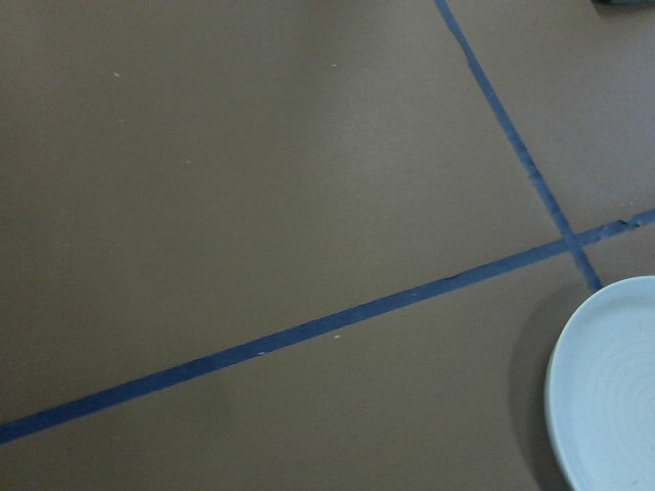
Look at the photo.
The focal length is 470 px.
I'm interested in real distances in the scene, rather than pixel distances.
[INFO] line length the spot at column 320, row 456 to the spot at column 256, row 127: 22.0 cm
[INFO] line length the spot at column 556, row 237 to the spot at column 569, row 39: 18.6 cm
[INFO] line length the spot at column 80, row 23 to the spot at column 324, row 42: 17.9 cm
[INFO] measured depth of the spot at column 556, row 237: 34.5 cm
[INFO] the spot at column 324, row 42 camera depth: 36.9 cm
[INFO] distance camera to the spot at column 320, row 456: 27.5 cm
